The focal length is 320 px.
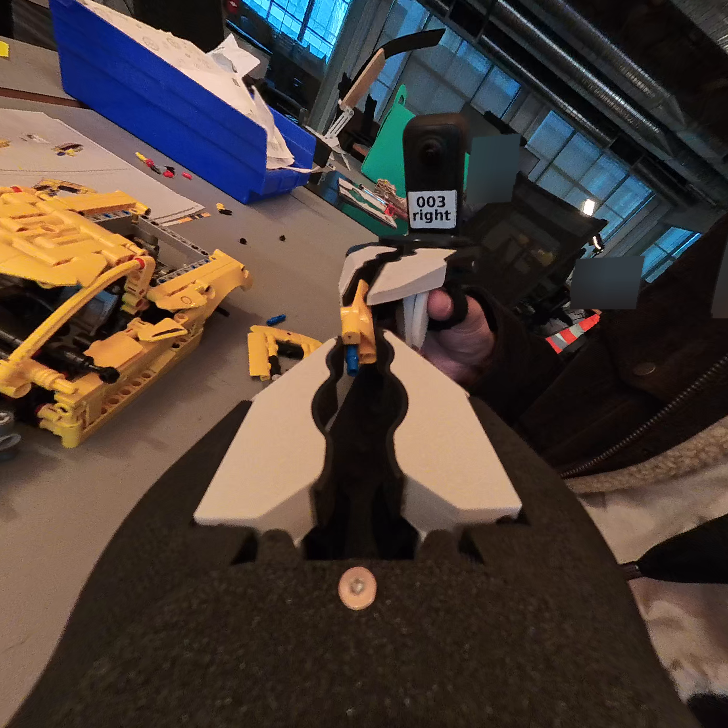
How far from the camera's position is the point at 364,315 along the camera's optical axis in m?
0.142

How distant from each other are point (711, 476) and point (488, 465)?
22.6 cm

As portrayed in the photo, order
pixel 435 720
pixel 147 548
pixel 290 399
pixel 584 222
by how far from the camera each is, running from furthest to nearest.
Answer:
1. pixel 584 222
2. pixel 290 399
3. pixel 147 548
4. pixel 435 720

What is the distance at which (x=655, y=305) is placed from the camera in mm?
256

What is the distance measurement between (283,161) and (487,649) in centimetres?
64.7

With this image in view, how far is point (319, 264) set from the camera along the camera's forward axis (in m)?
0.452

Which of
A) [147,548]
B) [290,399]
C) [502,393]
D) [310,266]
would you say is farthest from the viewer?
[310,266]

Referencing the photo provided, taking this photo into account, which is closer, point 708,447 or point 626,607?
point 626,607

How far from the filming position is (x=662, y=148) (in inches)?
176.20

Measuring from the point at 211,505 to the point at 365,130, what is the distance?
4607 millimetres

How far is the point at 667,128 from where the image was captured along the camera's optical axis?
4330mm

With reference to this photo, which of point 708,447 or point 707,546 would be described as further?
point 708,447

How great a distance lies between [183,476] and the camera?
71mm

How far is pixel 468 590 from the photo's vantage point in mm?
49

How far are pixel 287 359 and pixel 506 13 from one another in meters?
6.518

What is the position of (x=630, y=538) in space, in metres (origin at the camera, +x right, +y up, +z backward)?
(0.179, -0.117, -0.214)

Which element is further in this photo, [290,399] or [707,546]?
[707,546]

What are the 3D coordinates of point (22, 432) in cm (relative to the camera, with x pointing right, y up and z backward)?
(-15.7, -3.2, -14.7)

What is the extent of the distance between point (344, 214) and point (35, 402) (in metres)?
0.663

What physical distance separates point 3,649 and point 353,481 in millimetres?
146

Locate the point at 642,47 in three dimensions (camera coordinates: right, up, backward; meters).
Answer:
(3.134, 3.575, -3.619)

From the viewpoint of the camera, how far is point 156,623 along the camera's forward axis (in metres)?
0.046

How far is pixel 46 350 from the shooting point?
0.138m
